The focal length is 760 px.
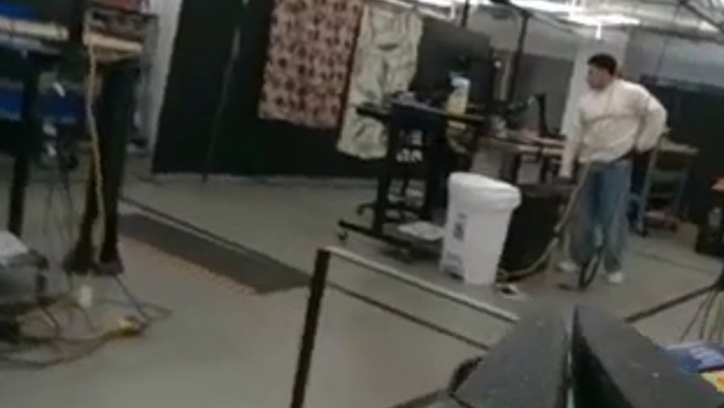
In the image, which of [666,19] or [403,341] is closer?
[403,341]

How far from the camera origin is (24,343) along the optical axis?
298.8 cm

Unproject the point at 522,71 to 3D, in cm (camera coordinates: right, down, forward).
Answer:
(117.6, -96.8, 539.3)

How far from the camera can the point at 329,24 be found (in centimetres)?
558.2

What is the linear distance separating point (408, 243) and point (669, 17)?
7.829ft

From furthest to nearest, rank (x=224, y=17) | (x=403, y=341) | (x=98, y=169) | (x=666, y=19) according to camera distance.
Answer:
(x=224, y=17), (x=666, y=19), (x=98, y=169), (x=403, y=341)

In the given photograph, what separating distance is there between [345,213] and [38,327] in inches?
102.80

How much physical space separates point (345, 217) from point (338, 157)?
0.963m

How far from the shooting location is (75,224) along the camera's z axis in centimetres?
396.8

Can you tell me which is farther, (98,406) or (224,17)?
(224,17)

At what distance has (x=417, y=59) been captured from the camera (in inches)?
191.33

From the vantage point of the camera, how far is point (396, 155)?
4973 millimetres

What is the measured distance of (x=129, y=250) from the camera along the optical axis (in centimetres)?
426.1

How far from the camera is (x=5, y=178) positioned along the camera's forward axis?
4.649m

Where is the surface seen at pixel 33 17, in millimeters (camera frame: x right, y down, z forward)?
(-1262, -732, 3228)

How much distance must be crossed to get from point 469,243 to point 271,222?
1327mm

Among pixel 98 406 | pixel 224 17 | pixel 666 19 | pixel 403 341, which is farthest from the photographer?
pixel 224 17

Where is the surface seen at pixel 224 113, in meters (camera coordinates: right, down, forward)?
(-0.964, -0.661, 5.764)

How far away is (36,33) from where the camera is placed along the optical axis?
3.228 metres

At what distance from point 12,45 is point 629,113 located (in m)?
3.165

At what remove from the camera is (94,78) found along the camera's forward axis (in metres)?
3.692

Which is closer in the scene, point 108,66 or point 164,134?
point 108,66

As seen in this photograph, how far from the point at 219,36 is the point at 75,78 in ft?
7.738
